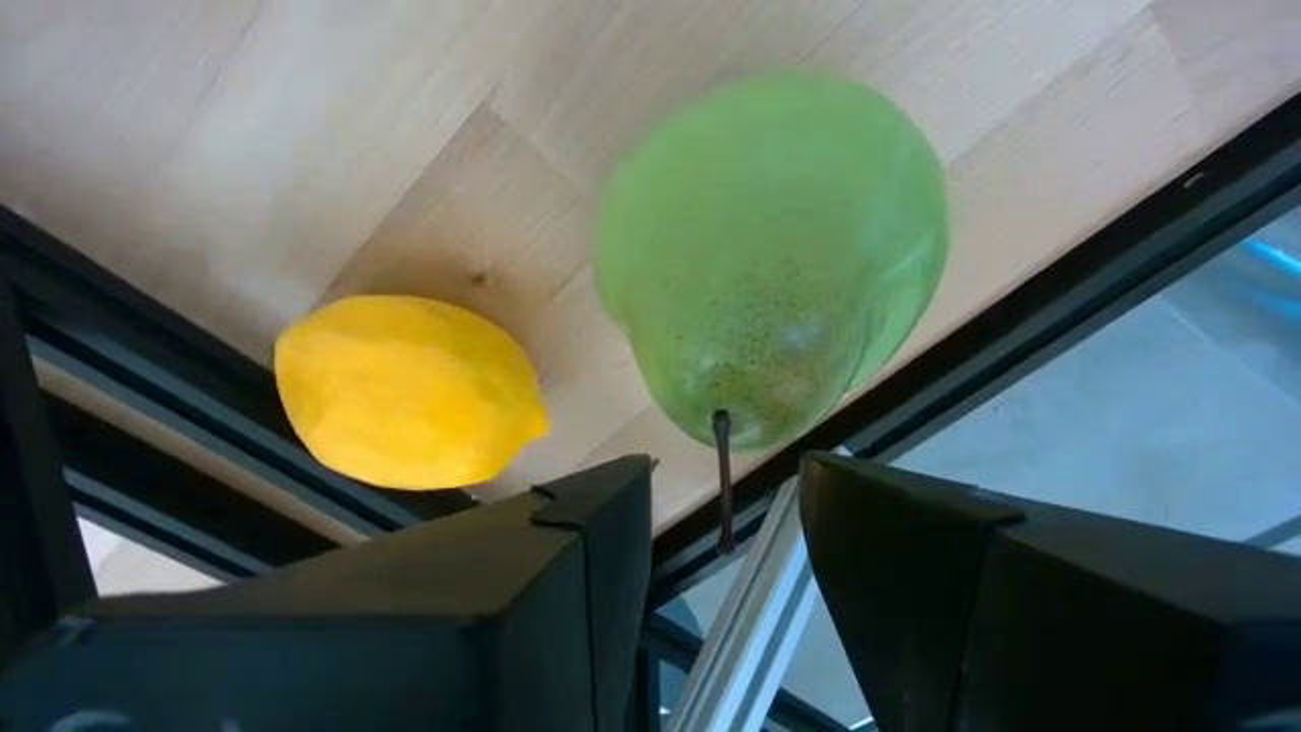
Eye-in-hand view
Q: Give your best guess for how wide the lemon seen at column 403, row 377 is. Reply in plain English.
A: Measured across, the lemon seen at column 403, row 377 comes to 6.3 cm.
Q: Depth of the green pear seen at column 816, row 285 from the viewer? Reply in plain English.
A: The green pear seen at column 816, row 285 is at a depth of 11.2 cm.
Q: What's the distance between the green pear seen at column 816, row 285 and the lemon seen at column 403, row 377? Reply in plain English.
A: The green pear seen at column 816, row 285 and the lemon seen at column 403, row 377 are 9.8 cm apart.
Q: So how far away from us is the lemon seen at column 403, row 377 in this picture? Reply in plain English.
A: Along the camera's viewing axis, the lemon seen at column 403, row 377 is 15.5 cm out.
